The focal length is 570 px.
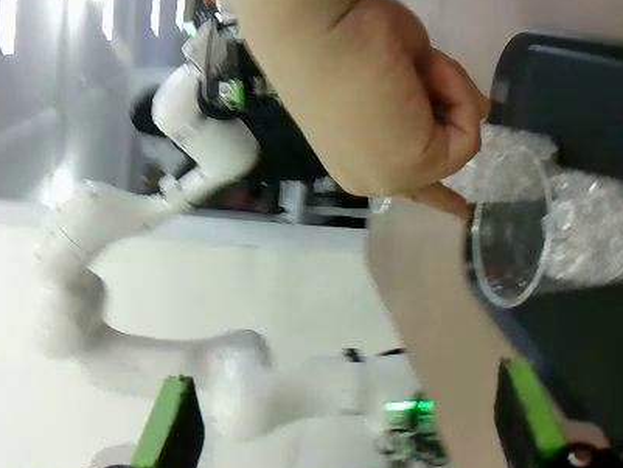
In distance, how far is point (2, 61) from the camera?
2.36m

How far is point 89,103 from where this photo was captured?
3608 mm

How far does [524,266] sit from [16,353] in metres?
1.33

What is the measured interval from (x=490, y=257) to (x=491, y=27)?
450 mm

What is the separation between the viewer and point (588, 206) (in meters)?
0.30

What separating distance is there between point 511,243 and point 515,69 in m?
0.25

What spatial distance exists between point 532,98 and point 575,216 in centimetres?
24.5

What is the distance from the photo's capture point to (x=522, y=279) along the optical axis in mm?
337

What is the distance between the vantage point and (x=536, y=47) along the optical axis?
49.7 centimetres

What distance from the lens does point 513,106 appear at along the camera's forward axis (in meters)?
0.54

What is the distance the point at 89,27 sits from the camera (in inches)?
133.10

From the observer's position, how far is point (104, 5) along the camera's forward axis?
3.49 metres

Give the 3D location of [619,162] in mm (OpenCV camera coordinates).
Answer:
(231, -51, 380)

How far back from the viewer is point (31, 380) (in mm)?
1312

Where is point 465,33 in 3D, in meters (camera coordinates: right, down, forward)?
(0.234, -0.299, 0.796)

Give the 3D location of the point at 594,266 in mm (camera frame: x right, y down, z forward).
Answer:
(170, 21, 312)

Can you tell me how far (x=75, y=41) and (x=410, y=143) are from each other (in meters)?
3.60
